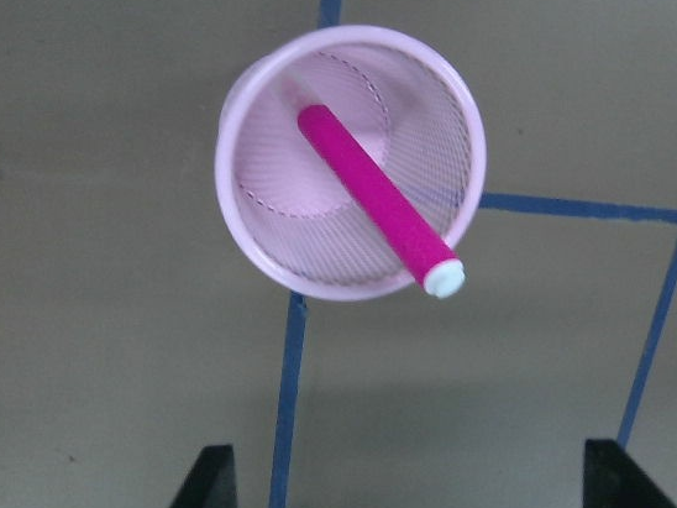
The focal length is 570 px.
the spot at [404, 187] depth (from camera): 9.3 inches.
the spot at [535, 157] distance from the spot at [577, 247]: 2.6 inches.
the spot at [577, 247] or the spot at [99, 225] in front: The spot at [99, 225].
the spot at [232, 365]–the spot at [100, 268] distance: 3.2 inches.
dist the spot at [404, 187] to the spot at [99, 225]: 5.6 inches.
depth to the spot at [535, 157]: 12.0 inches.
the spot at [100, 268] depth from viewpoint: 10.8 inches.
